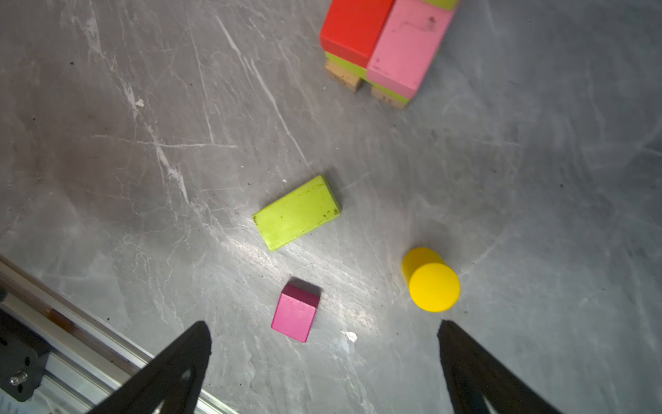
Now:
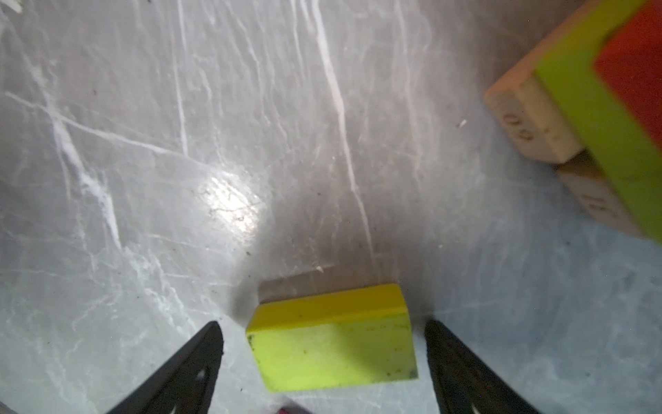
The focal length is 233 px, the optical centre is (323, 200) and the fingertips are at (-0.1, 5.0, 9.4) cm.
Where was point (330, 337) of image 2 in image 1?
[291, 203]
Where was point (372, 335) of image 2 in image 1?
[309, 195]
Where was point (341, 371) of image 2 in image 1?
[301, 222]
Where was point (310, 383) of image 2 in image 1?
[289, 237]
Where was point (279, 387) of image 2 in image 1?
[275, 247]
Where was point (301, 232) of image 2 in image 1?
[271, 163]
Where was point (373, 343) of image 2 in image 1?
[311, 200]
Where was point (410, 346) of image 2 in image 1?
[329, 195]
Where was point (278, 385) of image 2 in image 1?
[274, 246]
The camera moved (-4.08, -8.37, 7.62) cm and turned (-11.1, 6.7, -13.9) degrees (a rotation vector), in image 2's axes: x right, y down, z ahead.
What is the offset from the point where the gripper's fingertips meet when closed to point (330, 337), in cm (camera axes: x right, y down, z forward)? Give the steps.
Same point in image 1: (291, 203)
Lens distortion: small
With the camera's turn undone = (291, 203) rotated by (11.1, -6.7, 13.9) degrees = (268, 146)
Parallax in y = 146 − 337 = -191 px
Pixels from centre = 146 − 200 = -54 px
Depth = (focal length × move down − pixels from centre × move ahead) ÷ parallax = (233 × (-8.37) − (-54) × 7.62) ÷ (-191) = (-1950.21 − (-411.48)) ÷ (-191) = -1538.73 ÷ (-191) = 8.1 cm
Right of the camera ≈ 0.2 cm
Down from the camera ≈ 4.4 cm
From the fingertips = (right, down, depth) − fingertips = (0.2, 4.4, 8.1) − (-0.1, 5.0, 9.4) = (0.3, -0.6, -1.3) cm
Between the fingers? maybe
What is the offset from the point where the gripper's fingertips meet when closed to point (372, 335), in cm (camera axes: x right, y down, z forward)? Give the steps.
Same point in image 1: (309, 195)
Lens distortion: small
With the camera's turn undone = (309, 195) rotated by (11.1, -6.7, 13.9) degrees = (288, 142)
Parallax in y = 142 − 335 = -193 px
Pixels from centre = 142 − 200 = -58 px
Depth = (focal length × move down − pixels from centre × move ahead) ÷ parallax = (233 × (-8.37) − (-58) × 7.62) ÷ (-193) = (-1950.21 − (-441.96)) ÷ (-193) = -1508.25 ÷ (-193) = 7.8 cm
Right of the camera ≈ 1.7 cm
Down from the camera ≈ 4.2 cm
From the fingertips = (right, down, depth) − fingertips = (1.7, 4.2, 7.8) − (-0.1, 5.0, 9.4) = (1.8, -0.8, -1.6) cm
Between the fingers? maybe
